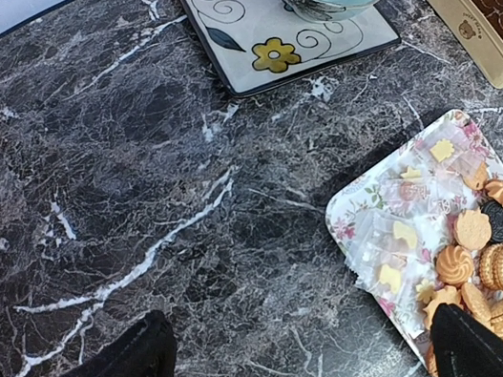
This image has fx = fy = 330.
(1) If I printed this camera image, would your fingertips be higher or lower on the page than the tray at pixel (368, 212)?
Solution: Lower.
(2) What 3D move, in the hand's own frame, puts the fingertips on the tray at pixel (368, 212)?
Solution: 5.7 cm to the right / 6.6 cm down / 16.5 cm forward.
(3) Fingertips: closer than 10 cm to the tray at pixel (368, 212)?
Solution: No.
